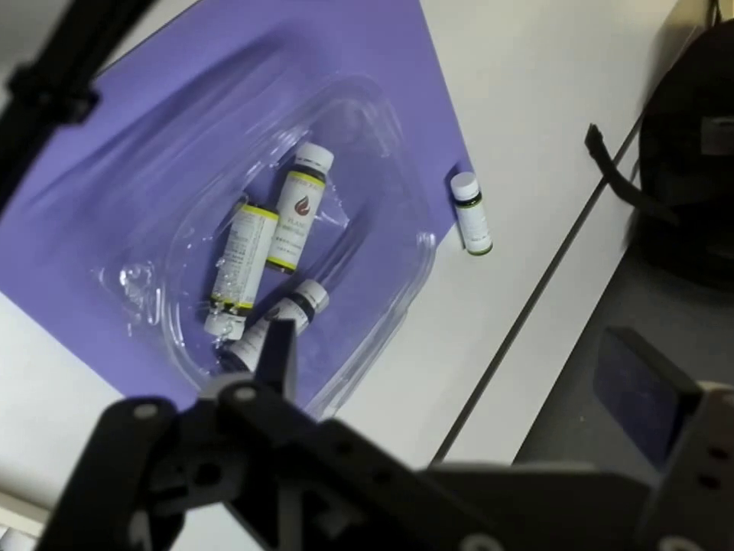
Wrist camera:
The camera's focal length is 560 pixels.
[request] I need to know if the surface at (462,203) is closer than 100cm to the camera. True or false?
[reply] True
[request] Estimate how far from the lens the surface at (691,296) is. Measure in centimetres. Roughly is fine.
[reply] It's 79cm away.
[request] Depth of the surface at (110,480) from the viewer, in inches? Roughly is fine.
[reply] Maybe 3in.
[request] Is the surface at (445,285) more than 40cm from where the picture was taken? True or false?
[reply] True
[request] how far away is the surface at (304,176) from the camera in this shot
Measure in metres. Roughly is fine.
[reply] About 0.34m from the camera.
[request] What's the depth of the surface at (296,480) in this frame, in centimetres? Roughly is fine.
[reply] Estimated at 9cm.
